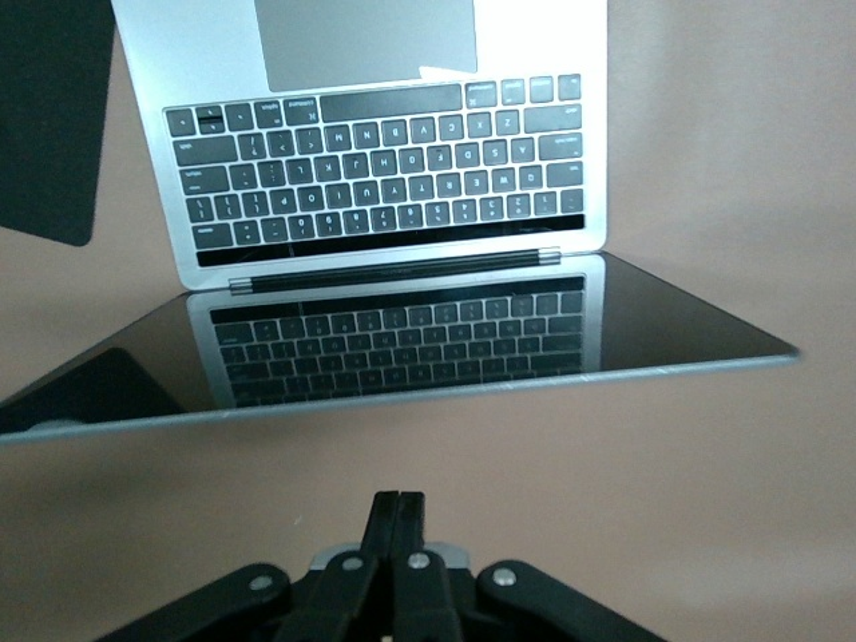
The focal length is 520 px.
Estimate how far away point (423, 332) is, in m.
0.26
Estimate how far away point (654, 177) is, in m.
0.36
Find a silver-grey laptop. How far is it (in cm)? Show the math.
Position in the image: (340, 141)
Edges: (149, 145), (605, 145)
Span in pixels = 605 − 149 = 456 px
Physical span ≈ 30.3 cm
Distance from the camera = focal length × physical span / span in pixels = 520 × 30.3 / 456 = 34.6 cm
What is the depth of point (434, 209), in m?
0.36
